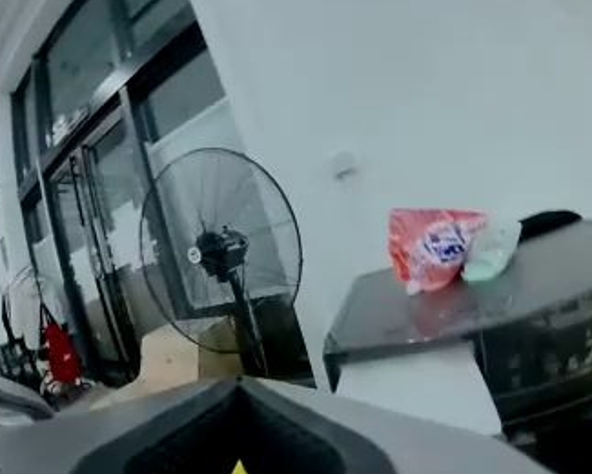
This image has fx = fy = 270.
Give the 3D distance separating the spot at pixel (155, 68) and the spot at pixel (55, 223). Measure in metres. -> ~2.00 m
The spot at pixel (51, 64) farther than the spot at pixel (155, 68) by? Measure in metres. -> ~0.57 m
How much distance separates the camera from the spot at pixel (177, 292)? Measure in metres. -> ~1.77 m
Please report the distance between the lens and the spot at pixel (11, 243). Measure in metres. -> ~2.31 m
